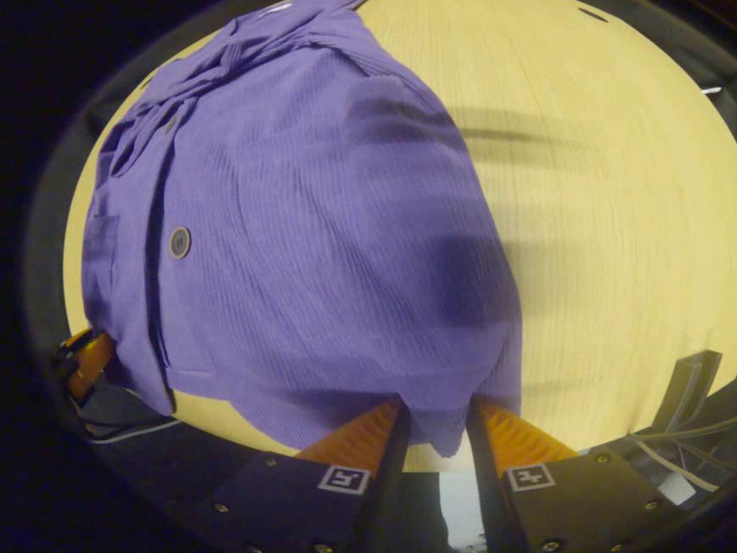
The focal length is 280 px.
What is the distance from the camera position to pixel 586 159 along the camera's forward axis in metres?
0.104

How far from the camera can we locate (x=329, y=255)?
0.124 meters

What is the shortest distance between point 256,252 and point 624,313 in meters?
0.203

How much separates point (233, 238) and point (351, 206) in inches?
2.73

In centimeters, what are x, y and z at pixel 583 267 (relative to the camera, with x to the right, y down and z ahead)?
(10.7, -0.6, 10.6)

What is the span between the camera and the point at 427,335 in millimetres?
115

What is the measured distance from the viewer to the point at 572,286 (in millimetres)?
108

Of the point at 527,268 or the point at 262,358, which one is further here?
the point at 262,358

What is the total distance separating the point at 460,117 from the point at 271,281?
0.140 meters

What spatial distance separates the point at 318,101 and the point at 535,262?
15.5 centimetres

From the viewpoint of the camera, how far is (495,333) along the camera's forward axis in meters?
0.112

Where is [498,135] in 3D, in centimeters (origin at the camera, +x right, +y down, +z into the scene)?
(6.4, -8.8, 11.6)

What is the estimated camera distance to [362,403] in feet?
0.429

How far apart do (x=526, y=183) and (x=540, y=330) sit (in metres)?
0.085

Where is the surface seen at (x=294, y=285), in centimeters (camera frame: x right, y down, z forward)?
(-3.6, 0.5, 12.9)

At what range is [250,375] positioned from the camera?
141mm

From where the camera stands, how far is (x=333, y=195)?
0.399 feet

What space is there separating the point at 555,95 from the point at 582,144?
0.155 ft

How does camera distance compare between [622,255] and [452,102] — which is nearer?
[622,255]

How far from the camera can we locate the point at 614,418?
0.099m

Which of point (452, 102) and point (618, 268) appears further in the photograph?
point (452, 102)
